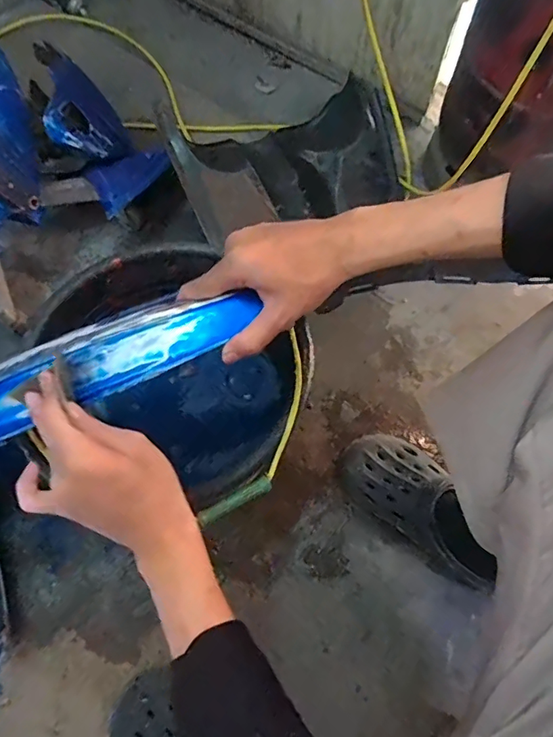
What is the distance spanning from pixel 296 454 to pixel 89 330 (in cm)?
40.6

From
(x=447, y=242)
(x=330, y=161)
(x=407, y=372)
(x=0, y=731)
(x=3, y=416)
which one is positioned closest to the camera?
(x=447, y=242)

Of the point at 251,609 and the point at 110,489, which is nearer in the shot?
the point at 110,489

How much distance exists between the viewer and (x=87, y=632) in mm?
655

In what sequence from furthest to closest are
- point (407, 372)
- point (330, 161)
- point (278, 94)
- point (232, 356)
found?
point (278, 94) > point (330, 161) > point (407, 372) > point (232, 356)

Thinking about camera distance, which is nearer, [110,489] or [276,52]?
[110,489]

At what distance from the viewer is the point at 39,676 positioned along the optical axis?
2.048 feet

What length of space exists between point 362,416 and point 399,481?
13.9 cm

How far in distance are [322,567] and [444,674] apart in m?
0.202

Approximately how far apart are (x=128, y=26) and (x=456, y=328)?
1.149 metres

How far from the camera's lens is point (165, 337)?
394mm

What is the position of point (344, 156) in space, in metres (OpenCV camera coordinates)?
(0.127, -0.398, 0.900)

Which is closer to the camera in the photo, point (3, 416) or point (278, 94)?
point (3, 416)

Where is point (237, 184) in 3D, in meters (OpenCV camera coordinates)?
(-0.066, -0.312, 0.814)

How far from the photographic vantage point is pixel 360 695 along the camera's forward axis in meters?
0.622

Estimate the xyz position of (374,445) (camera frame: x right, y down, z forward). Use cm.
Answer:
(14.3, 11.3, 70.2)

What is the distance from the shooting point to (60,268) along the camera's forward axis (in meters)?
0.919

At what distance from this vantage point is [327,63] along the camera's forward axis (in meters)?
1.150

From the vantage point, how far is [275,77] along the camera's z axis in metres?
1.149

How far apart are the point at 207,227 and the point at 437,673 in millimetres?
739

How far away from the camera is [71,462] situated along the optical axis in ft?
1.151

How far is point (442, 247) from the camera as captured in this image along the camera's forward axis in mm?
336

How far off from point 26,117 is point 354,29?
707 millimetres
